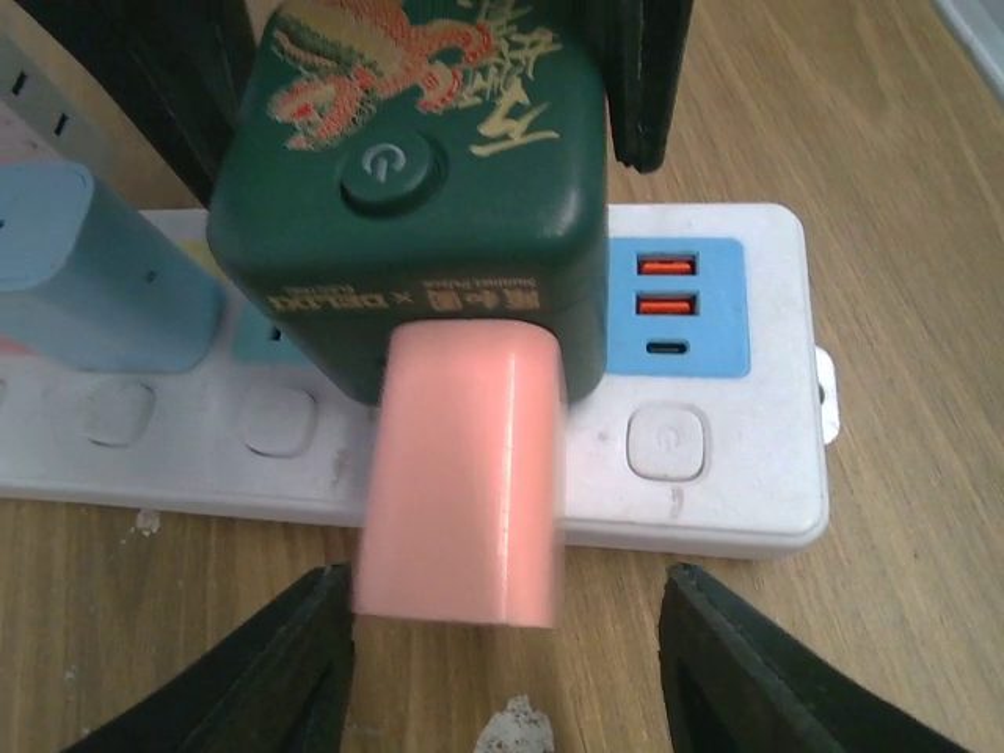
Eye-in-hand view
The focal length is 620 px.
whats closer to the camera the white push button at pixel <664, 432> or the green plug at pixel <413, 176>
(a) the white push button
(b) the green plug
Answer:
(b) the green plug
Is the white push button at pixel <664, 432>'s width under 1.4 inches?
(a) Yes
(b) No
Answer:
(a) Yes
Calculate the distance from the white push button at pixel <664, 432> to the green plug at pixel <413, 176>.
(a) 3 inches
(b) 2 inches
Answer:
(a) 3 inches
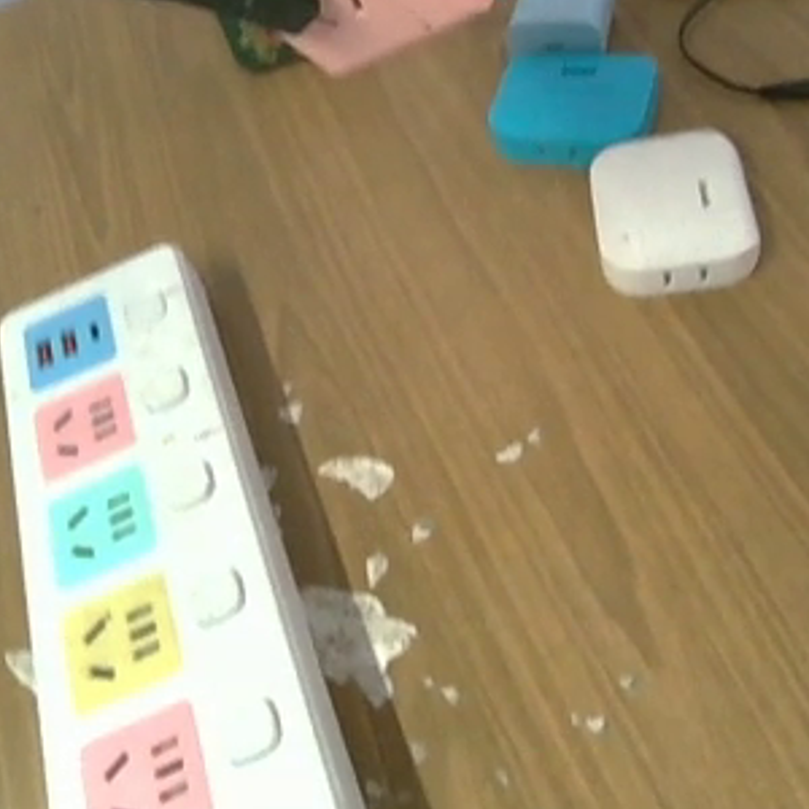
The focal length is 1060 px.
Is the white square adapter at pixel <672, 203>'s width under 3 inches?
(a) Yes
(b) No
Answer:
(a) Yes
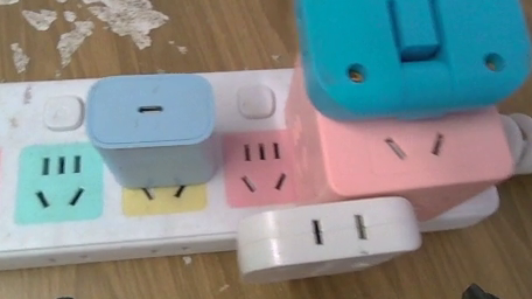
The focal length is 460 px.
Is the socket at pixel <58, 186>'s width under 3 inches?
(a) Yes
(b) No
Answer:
(a) Yes
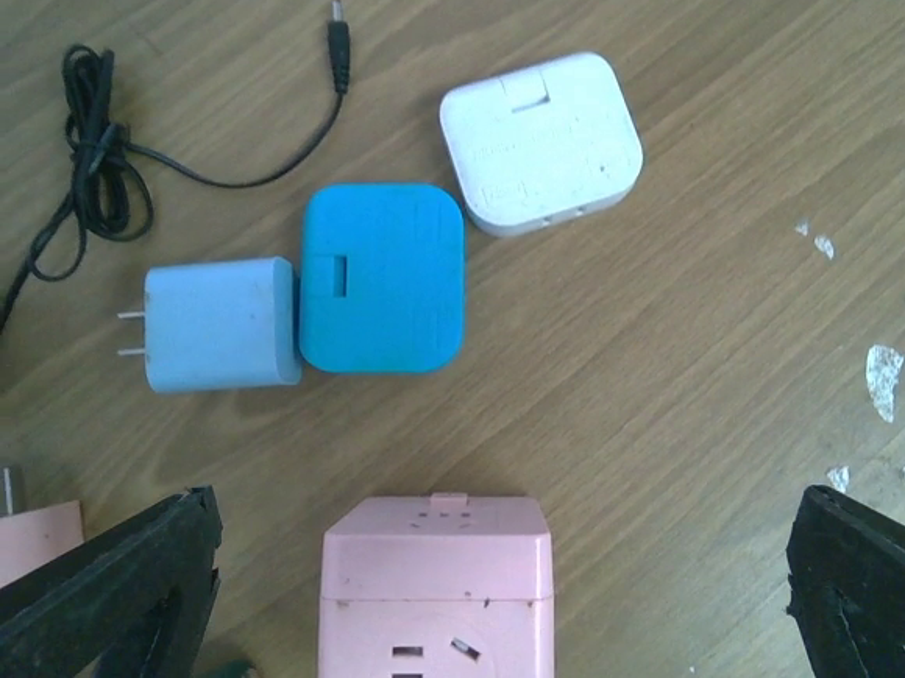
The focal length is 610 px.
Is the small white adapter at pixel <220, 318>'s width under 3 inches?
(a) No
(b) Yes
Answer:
(b) Yes
